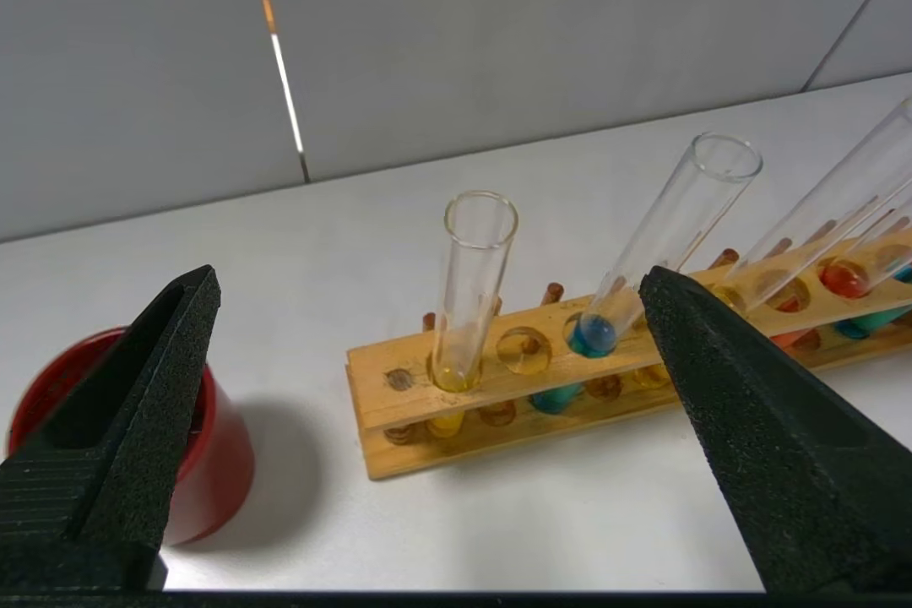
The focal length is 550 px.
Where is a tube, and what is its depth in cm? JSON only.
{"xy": [719, 165], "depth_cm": 14.8}
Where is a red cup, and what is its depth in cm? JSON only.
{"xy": [216, 469], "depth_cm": 23.1}
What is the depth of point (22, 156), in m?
0.337
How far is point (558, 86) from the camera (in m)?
0.385
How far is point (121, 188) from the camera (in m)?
0.375
